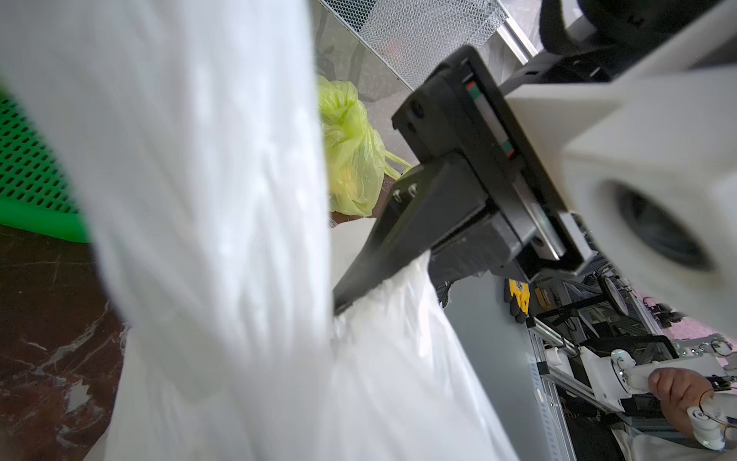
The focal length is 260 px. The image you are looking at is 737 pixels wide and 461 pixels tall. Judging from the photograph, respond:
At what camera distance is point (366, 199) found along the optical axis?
19.53 inches

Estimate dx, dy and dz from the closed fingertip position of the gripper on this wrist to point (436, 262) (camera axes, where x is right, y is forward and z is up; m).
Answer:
(0.028, 0.009, 0.038)

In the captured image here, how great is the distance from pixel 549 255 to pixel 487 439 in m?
0.081

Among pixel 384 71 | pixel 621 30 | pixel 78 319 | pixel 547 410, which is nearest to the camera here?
pixel 621 30

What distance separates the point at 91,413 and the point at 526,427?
731 millimetres

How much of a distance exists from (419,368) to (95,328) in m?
0.322

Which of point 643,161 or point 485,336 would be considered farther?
point 485,336

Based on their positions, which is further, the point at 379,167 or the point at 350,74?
the point at 350,74

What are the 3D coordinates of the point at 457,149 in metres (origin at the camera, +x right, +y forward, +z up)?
(0.034, 0.096, 0.028)

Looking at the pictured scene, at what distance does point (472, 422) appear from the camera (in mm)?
72

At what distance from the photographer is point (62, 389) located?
8.57 inches

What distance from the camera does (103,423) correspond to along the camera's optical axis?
22.2cm

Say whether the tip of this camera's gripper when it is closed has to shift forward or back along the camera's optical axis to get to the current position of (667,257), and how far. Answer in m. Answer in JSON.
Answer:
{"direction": "back", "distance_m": 0.037}

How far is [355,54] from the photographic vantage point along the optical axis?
0.579 m

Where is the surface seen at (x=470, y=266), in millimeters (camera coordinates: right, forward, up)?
(42, 104, -14)

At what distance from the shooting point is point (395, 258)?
0.334 ft

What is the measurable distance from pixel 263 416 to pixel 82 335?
27.6 cm

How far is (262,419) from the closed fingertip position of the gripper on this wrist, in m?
0.037

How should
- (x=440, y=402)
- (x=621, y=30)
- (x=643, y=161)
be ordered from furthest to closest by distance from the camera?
(x=621, y=30) → (x=440, y=402) → (x=643, y=161)

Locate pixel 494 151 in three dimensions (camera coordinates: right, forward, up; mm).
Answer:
(48, 96, 27)

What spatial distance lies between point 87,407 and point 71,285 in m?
0.106

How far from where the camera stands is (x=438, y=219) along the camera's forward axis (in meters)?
0.098

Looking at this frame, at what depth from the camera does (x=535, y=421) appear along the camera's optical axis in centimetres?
59.9

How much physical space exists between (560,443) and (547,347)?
259mm

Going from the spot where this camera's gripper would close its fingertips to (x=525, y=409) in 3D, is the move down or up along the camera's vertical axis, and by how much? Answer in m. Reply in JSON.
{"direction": "down", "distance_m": 0.340}

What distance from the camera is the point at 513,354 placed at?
670mm

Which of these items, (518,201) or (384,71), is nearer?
(518,201)
